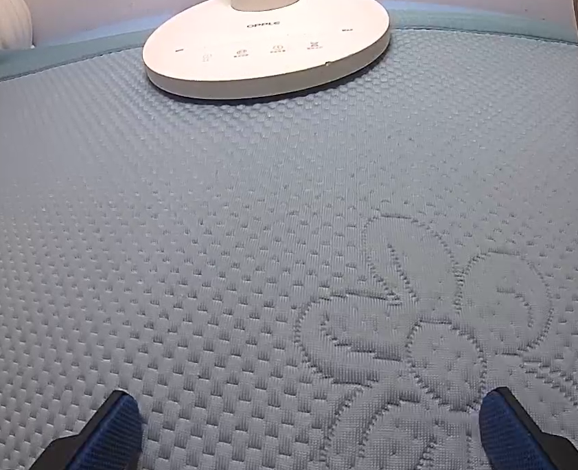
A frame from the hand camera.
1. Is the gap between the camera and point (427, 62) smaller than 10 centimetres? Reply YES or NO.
NO
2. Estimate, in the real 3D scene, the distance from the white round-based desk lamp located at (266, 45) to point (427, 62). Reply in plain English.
Around 9.2 centimetres.
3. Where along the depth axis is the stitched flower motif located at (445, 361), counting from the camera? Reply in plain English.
11.2 centimetres or so.
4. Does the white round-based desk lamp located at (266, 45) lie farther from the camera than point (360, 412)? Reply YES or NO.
YES
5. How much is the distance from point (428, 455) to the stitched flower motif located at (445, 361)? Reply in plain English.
Approximately 2.9 centimetres.
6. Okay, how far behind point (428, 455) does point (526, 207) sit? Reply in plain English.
Looks like 5.0 centimetres.
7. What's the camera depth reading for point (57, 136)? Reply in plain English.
The camera is 22.0 centimetres from point (57, 136).
